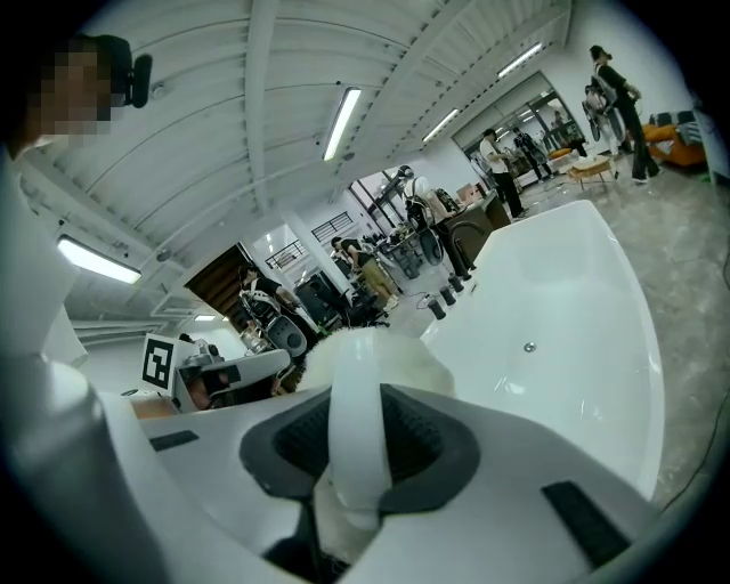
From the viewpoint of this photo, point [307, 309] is 3.2 m away.
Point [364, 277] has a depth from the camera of 2.7 m.
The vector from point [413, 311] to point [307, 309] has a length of 2.0 m.
